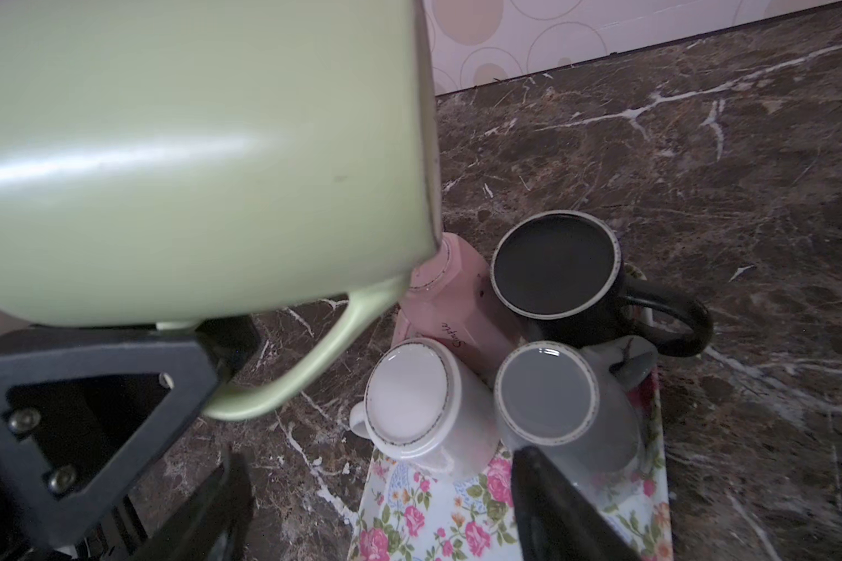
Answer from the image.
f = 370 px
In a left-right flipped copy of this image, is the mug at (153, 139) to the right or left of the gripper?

right

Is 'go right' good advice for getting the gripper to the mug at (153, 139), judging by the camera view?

no

